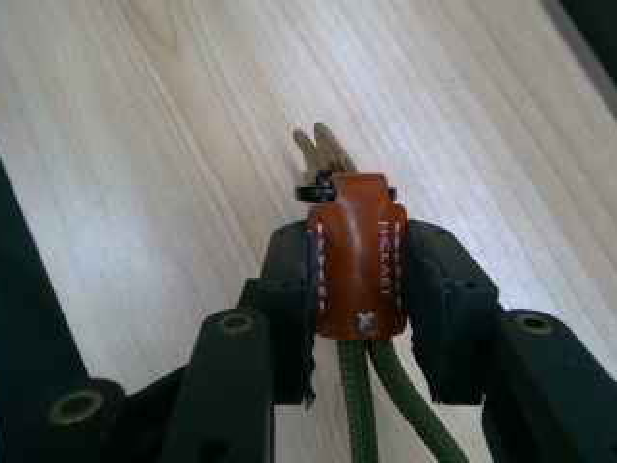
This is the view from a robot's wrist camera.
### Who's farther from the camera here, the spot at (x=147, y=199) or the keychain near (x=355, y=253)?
spot at (x=147, y=199)

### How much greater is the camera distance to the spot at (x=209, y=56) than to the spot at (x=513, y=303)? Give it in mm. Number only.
30

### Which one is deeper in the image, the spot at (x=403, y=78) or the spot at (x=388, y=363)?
spot at (x=403, y=78)

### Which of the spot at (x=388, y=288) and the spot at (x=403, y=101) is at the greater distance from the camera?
spot at (x=403, y=101)

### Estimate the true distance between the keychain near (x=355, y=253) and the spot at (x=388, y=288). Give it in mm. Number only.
11

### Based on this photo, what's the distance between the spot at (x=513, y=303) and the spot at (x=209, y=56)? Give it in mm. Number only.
177

